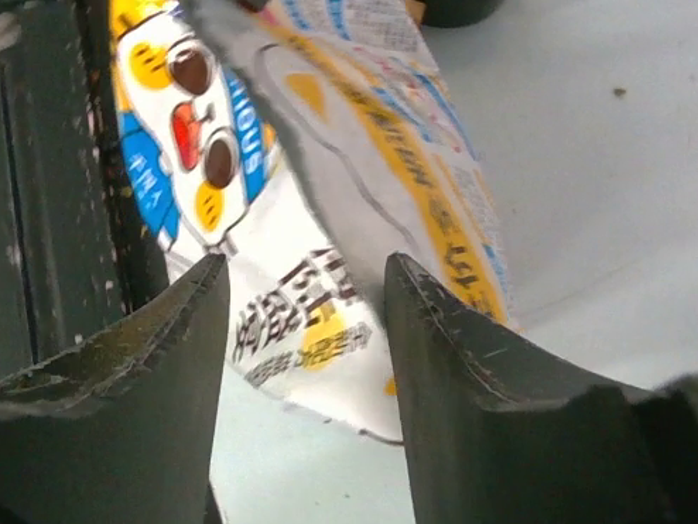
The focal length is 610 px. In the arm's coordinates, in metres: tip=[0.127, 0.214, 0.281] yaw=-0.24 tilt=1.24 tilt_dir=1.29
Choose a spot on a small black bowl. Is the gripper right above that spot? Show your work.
Small black bowl: at (455, 9)
Going straight down, the gripper lands at: (257, 360)
Gap right in the picture ≈ 0.140 m
Gap up in the picture ≈ 0.255 m
Picture right, in the arm's axes = (cos(yaw), sin(yaw)) = (cos(-0.24), sin(-0.24)) = (0.971, -0.238)
Picture up, in the arm's axes = (-sin(yaw), cos(yaw)) = (0.238, 0.971)
Move = gap right × picture right + gap up × picture up = 0.140 × (0.971, -0.238) + 0.255 × (0.238, 0.971) = (0.197, 0.214) m
Goal = tip + move = (0.127, 0.214) + (0.197, 0.214) = (0.324, 0.428) m
Distance to move = √(0.197² + 0.214²) = 0.291 m
Lined up (within 0.02 m)? 0.291 ≥ 0.02, so no
